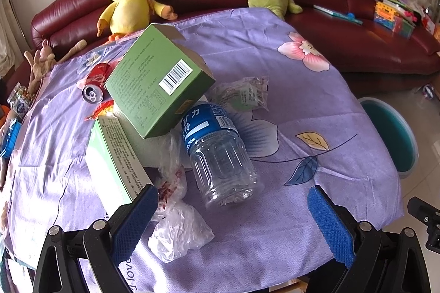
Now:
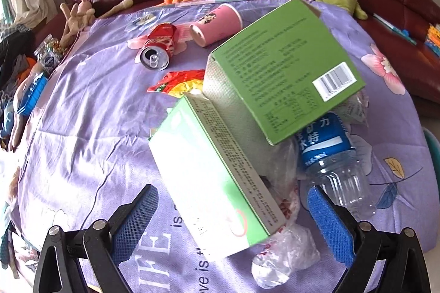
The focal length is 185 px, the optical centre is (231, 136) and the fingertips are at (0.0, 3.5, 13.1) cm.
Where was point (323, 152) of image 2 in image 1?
[192, 138]
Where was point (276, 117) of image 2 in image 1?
[140, 117]
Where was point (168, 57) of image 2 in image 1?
[101, 91]
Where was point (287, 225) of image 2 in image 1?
[169, 202]
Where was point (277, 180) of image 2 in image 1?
[163, 168]
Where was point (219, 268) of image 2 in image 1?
[136, 248]
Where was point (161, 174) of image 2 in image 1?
[91, 177]
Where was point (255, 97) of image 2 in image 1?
[127, 106]
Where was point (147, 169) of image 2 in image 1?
[87, 177]
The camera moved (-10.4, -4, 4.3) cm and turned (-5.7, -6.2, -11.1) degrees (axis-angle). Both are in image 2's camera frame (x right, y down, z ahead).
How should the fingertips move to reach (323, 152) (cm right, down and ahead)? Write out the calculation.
Match in image 1: (192, 138)
Lens distortion: too large to triangulate
Depth by eye ≈ 15.8 cm
Right of the camera ≈ 8.6 cm
Down from the camera ≈ 1.5 cm
Offset = (right, down, depth) − fingertips = (8.6, 1.5, 15.8) − (0.0, 3.5, 13.1) = (8.6, -2.0, 2.7) cm
Would the fingertips close on that exact spot? no
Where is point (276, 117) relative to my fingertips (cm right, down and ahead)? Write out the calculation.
Match in image 1: (140, 117)
Lens distortion: too large to triangulate
Depth by eye ≈ 14.0 cm
Right of the camera = (x − centre x) × depth / focal length = (276 − 231) × 14.0 / 185 = 3.4 cm
Down from the camera = (y − centre y) × depth / focal length = (117 − 136) × 14.0 / 185 = -1.4 cm
Offset = (right, down, depth) − fingertips = (3.4, -1.4, 14.0) − (0.0, 3.5, 13.1) = (3.4, -4.9, 0.9) cm
Would the fingertips close on that exact spot? no
